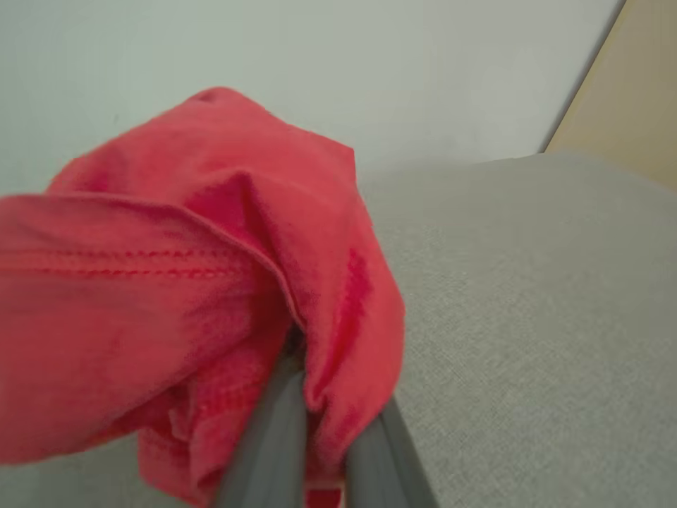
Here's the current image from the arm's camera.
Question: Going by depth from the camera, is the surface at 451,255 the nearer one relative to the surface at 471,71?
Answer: yes

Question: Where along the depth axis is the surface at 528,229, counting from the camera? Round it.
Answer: 13 inches

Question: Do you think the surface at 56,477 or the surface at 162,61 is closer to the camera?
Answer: the surface at 56,477

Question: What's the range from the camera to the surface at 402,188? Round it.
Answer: 14 inches

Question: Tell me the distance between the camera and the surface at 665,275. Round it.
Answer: 11 inches

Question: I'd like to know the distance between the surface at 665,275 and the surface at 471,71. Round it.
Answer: 22 inches

